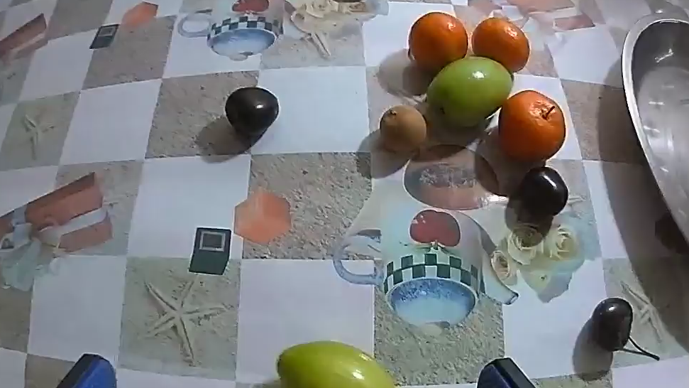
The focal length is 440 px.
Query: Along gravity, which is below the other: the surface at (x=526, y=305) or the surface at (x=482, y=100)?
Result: surface at (x=526, y=305)
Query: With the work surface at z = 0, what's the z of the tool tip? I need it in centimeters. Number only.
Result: 7.9
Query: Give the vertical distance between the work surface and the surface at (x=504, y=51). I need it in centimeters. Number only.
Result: 2.5
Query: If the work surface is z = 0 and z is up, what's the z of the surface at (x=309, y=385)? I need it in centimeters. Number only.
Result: 3.4
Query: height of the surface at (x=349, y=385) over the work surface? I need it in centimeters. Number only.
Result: 3.4
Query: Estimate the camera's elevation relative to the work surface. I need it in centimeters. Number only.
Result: 21.3
